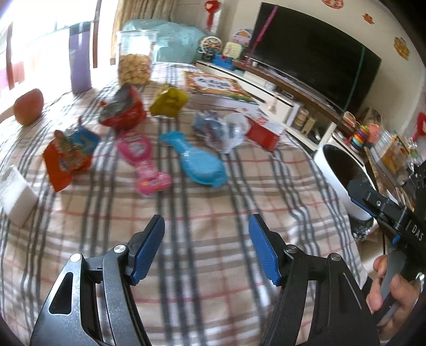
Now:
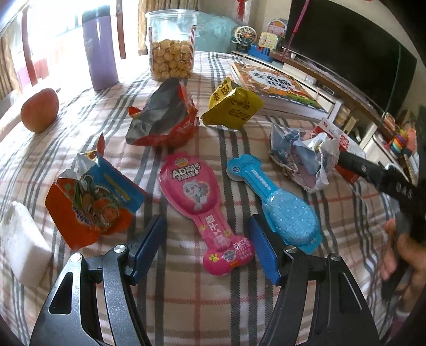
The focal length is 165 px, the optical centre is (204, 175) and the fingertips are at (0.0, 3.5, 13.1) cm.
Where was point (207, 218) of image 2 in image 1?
[142, 162]
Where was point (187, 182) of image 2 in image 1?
[131, 143]
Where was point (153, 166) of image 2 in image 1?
[113, 140]
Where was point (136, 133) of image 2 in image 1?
[104, 118]
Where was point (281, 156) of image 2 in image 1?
[199, 129]
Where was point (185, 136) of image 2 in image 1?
[134, 120]
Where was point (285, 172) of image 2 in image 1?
[204, 141]
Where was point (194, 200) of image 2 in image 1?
[135, 151]
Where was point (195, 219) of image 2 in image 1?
[134, 163]
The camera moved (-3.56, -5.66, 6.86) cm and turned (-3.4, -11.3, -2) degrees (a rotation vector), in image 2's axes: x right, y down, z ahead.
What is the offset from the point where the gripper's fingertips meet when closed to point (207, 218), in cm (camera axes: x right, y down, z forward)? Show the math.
Same point in image 1: (142, 162)
Lens distortion: small
Without the rotation = (142, 162) rotated by (3.4, 11.3, 2) degrees = (177, 151)
Disparity in y = 151 - 218 = -67 px
Pixels from centre = 151 - 175 = -24 px
Depth = (focal length × move down - pixels from centre × move ahead) / disparity = (165 × (-5.66) - (-24) × 6.86) / (-67) = (-933.9 - (-164.64)) / (-67) = -769.26 / (-67) = 11.5 cm
Right of the camera = (x - centre x) × depth / focal length = (207 - 204) × 11.5 / 165 = 0.2 cm
Down from the camera = (y - centre y) × depth / focal length = (218 - 175) × 11.5 / 165 = 3.0 cm
From the fingertips = (right, down, depth) - fingertips = (0.2, 3.0, 11.5) - (0.0, 3.5, 13.1) = (0.2, -0.5, -1.6) cm
Between the fingers? yes
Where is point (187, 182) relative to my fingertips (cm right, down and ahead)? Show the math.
Same point in image 1: (131, 143)
Lens distortion: small
Without the rotation = (131, 143) rotated by (3.4, 11.3, 2) degrees = (168, 133)
Disparity in y = 133 - 182 = -49 px
Pixels from centre = 133 - 175 = -42 px
Depth = (focal length × move down - pixels from centre × move ahead) / disparity = (165 × (-5.66) - (-42) × 6.86) / (-49) = (-933.9 - (-288.12)) / (-49) = -645.78 / (-49) = 13.2 cm
Right of the camera = (x - centre x) × depth / focal length = (187 - 204) × 13.2 / 165 = -1.4 cm
Down from the camera = (y - centre y) × depth / focal length = (182 - 175) × 13.2 / 165 = 0.6 cm
From the fingertips = (right, down, depth) - fingertips = (-1.4, 0.6, 13.2) - (0.0, 3.5, 13.1) = (-1.4, -2.9, 0.1) cm
Between the fingers? no
